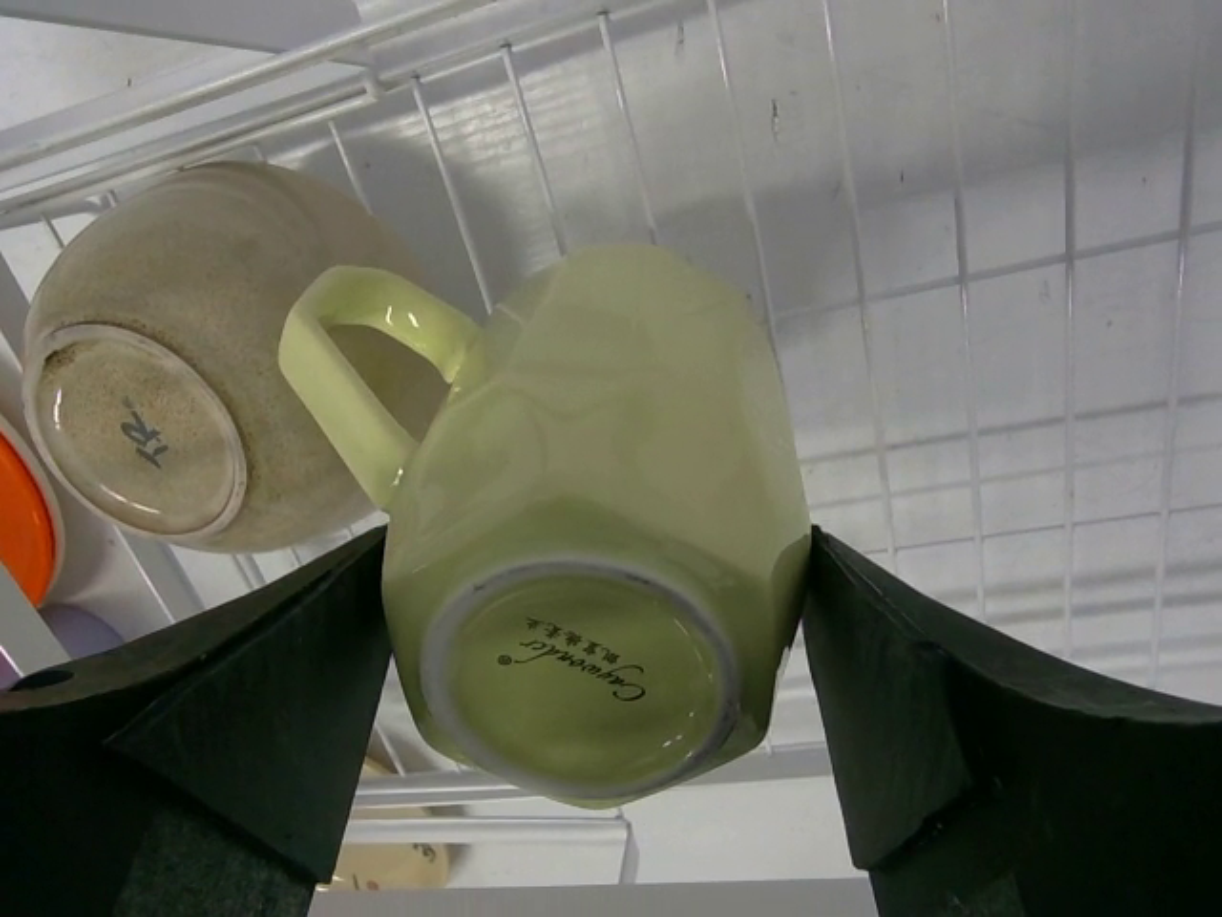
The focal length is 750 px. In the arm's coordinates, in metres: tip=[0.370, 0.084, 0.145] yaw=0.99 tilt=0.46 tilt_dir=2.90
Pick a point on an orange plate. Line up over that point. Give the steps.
Orange plate: at (31, 516)
Going straight down, the gripper lands at: (598, 548)
Error right in the picture ≈ -0.279 m
Error up in the picture ≈ -0.083 m (measured parallel to the ground, though from here the point appears above the landing spot)
Picture right, in the arm's axes = (cos(yaw), sin(yaw)) = (cos(0.99), sin(0.99)) = (0.549, 0.836)
Picture up, in the arm's axes = (-sin(yaw), cos(yaw)) = (-0.836, 0.549)
Move = error right * picture right + error up * picture up = -0.279 * (0.549, 0.836) + (-0.083) * (-0.836, 0.549) = (-0.084, -0.279) m
Target = tip + move = (0.370, 0.084) + (-0.084, -0.279) = (0.286, -0.195) m
Length of the move = sqrt((-0.084)^2 + (-0.279)^2) = 0.291 m
Lined up already (within 0.02 m)? 0.291 >= 0.02, so no
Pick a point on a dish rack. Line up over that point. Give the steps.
Dish rack: at (957, 195)
Going straight down, the gripper lands at: (598, 548)
Error right in the picture ≈ 0.086 m
Error up in the picture ≈ 0.054 m
Picture right, in the arm's axes = (cos(yaw), sin(yaw)) = (cos(0.99), sin(0.99)) = (0.549, 0.836)
Picture up, in the arm's axes = (-sin(yaw), cos(yaw)) = (-0.836, 0.549)
Move = error right * picture right + error up * picture up = 0.086 * (0.549, 0.836) + 0.054 * (-0.836, 0.549) = (0.002, 0.102) m
Target = tip + move = (0.370, 0.084) + (0.002, 0.102) = (0.372, 0.186) m
Length of the move = sqrt(0.002^2 + 0.102^2) = 0.102 m
Lined up already (within 0.02 m)? 0.102 >= 0.02, so no
